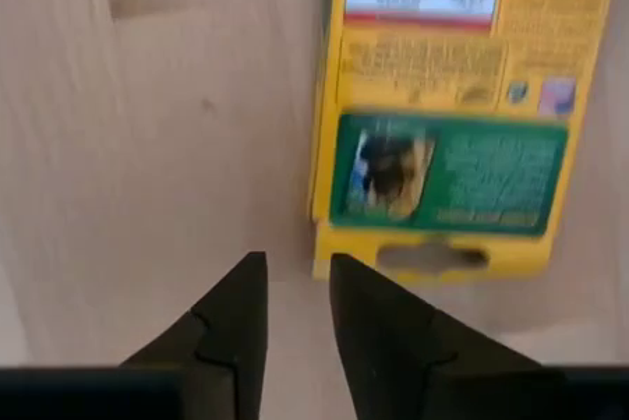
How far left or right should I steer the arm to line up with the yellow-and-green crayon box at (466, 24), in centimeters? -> Right: 4.1 cm
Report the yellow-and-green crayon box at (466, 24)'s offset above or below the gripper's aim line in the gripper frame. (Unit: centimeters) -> Up: 5.6 cm
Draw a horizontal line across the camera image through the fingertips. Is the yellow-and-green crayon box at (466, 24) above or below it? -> Above
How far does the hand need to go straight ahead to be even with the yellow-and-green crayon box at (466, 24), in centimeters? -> 2.6 cm
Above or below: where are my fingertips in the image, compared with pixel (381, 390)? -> Above
